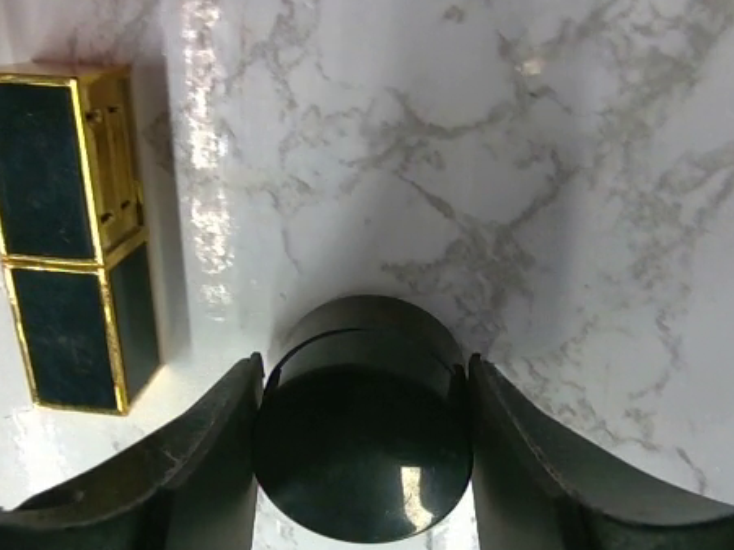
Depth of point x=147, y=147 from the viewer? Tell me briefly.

Somewhere near 0.141 m.

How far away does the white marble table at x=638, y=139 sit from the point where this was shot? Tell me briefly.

0.130 m from the camera.

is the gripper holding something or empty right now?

holding something

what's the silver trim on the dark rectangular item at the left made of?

The trim on that item is gold-coloured, not silver, and the photo doesn't show what it's made of.

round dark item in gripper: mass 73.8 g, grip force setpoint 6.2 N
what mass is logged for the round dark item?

73.8 g

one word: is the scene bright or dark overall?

Bright

